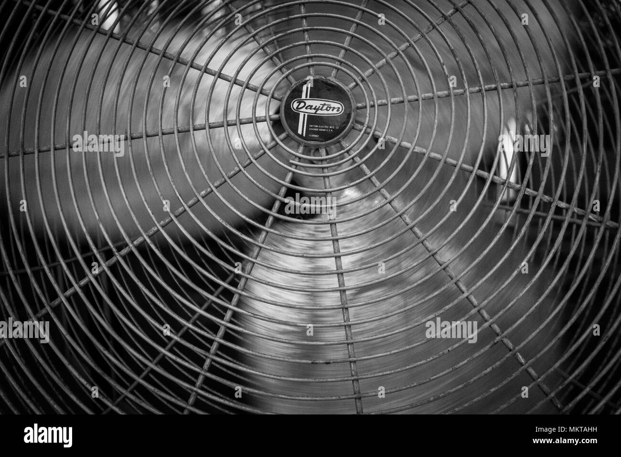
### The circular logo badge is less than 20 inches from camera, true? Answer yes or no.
no

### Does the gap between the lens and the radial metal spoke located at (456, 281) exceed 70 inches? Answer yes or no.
no

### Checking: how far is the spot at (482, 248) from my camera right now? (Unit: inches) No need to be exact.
roughly 35 inches

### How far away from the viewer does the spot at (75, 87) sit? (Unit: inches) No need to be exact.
roughly 34 inches

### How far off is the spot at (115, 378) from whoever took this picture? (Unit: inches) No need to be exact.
roughly 36 inches

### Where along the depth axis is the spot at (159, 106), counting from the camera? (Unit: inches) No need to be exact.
roughly 33 inches

